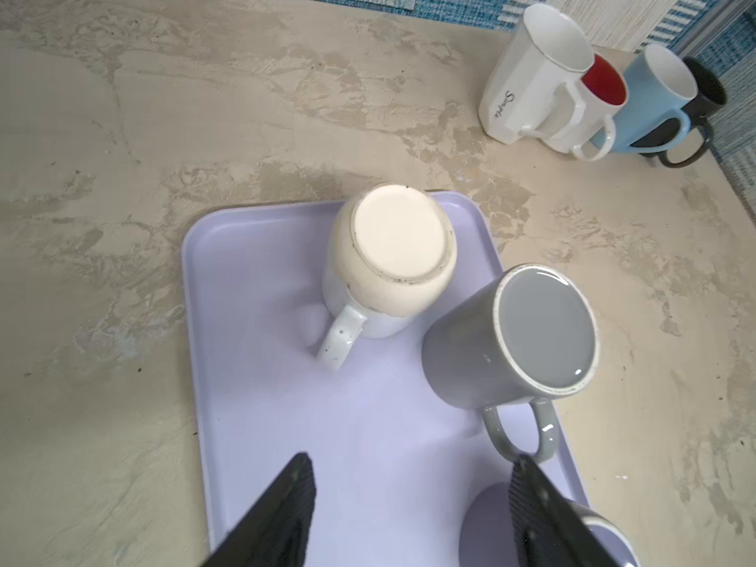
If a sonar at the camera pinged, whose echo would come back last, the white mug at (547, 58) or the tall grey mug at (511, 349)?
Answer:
the white mug
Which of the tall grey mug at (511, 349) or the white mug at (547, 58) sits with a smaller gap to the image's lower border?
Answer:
the tall grey mug
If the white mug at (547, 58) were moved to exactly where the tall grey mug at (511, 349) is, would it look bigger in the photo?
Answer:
yes
